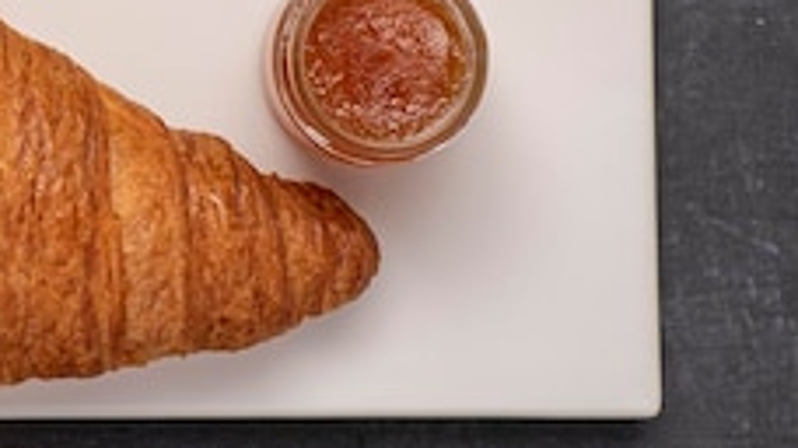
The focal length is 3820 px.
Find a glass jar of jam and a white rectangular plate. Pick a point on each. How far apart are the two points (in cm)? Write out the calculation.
Glass jar of jam: pixel (376, 61), depth ≈ 78.6 cm
White rectangular plate: pixel (183, 50), depth ≈ 81.0 cm
Difference in the image plane ≈ 3.8 cm
Depth difference = 81.0 − 78.6 = 2.4 cm
Straight-line distance = √(difference in the image plane² + depth difference²) = √(3.8² + 2.4²) = 4.5 cm
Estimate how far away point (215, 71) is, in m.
0.810
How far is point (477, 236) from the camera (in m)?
0.812
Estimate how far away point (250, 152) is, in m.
0.812
